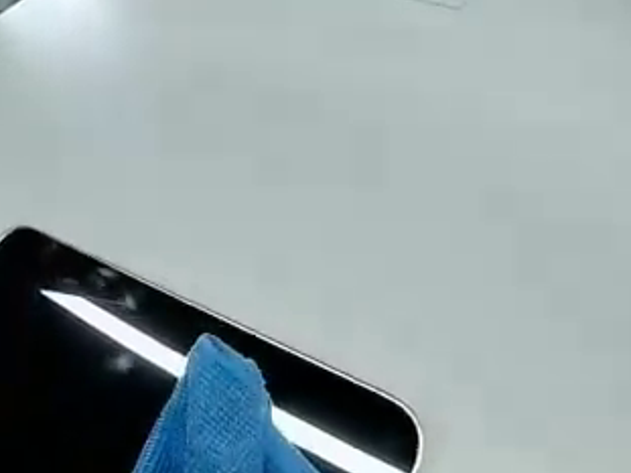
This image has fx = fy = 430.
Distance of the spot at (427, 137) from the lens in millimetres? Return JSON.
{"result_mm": 228}

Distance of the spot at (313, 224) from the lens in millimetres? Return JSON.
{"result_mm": 189}

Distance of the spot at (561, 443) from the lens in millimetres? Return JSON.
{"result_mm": 127}

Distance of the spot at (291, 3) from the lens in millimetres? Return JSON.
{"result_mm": 364}

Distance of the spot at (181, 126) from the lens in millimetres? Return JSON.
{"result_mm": 241}

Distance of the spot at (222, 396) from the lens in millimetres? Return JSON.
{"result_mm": 103}

